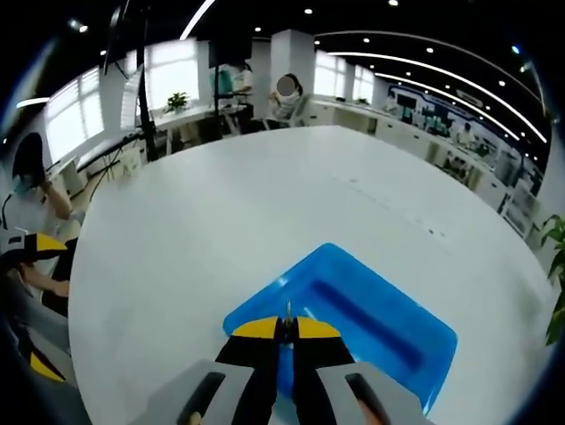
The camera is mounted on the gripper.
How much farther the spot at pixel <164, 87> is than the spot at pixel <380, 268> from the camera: 244.5 cm.
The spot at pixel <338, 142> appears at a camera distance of 63.8 cm.
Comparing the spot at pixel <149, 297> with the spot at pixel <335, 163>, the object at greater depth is the spot at pixel <335, 163>.
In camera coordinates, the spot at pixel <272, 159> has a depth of 45.6 cm.
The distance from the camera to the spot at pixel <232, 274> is 19.4 cm.
